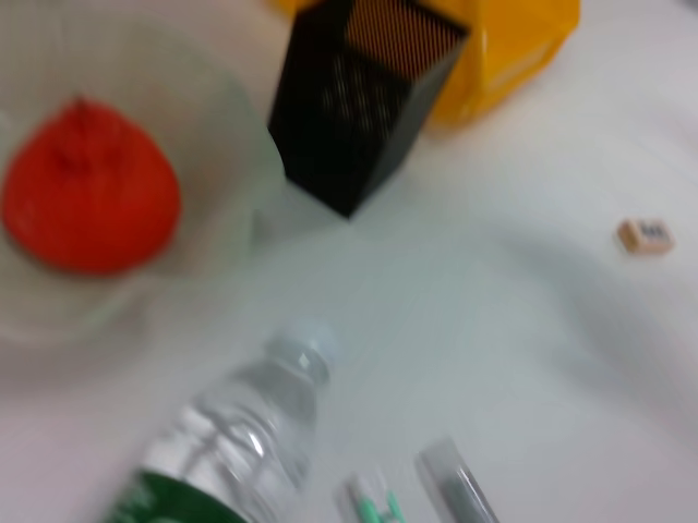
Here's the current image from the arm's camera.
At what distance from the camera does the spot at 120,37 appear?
37 centimetres

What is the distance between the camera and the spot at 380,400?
33 centimetres

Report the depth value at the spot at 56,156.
30 centimetres

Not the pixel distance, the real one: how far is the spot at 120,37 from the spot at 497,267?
25 centimetres

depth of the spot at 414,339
36 centimetres

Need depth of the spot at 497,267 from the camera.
40 centimetres

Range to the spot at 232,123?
36 centimetres

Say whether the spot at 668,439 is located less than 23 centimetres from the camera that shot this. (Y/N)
N

